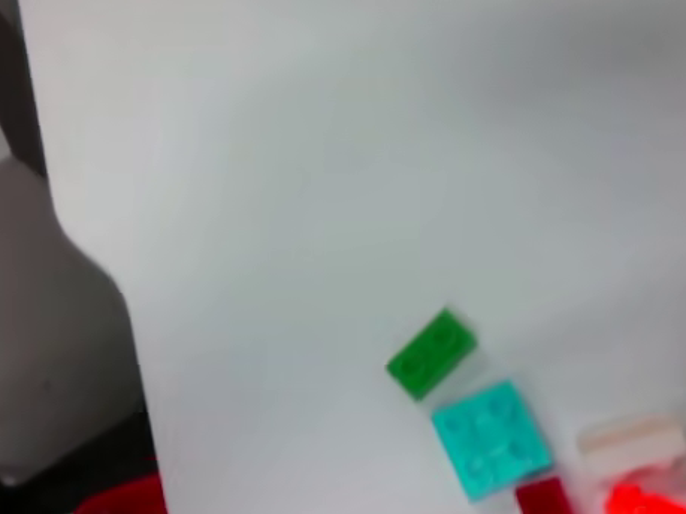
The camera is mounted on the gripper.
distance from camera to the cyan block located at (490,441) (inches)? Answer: 12.2in
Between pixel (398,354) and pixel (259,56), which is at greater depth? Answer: pixel (259,56)
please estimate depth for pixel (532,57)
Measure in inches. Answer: 14.7in
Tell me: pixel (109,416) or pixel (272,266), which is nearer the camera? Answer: pixel (272,266)
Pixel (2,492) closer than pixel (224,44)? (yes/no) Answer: no
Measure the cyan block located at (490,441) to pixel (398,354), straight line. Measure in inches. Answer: 1.8in
